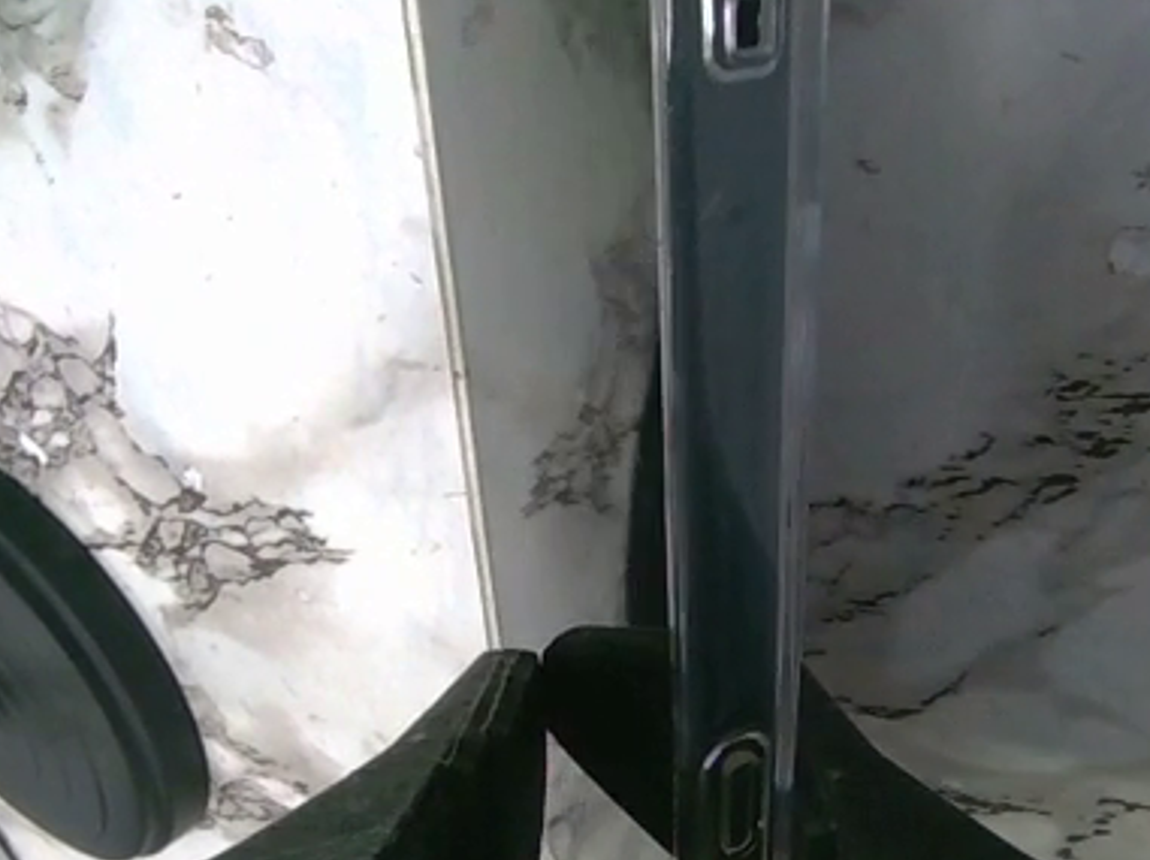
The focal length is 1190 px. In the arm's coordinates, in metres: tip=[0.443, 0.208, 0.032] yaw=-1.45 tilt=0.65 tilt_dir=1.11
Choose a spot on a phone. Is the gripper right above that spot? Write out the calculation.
Phone: at (759, 122)
Where the gripper would land: (651, 679)
Offset right in the image ≈ 0.026 m
Offset up in the image ≈ 0.074 m
Image right, in the arm's axes = (cos(yaw), sin(yaw)) = (cos(-1.45), sin(-1.45)) = (0.121, -0.993)
Image up, in the arm's axes = (-sin(yaw), cos(yaw)) = (0.993, 0.121)
Move = offset right * image right + offset up * image up = 0.026 * (0.121, -0.993) + 0.074 * (0.993, 0.121) = (0.077, -0.017) m
Target = tip + move = (0.443, 0.208) + (0.077, -0.017) = (0.520, 0.191) m
Length of the move = sqrt(0.077^2 + (-0.017)^2) = 0.079 m
Lined up (within 0.02 m)? 0.079 >= 0.02, so no
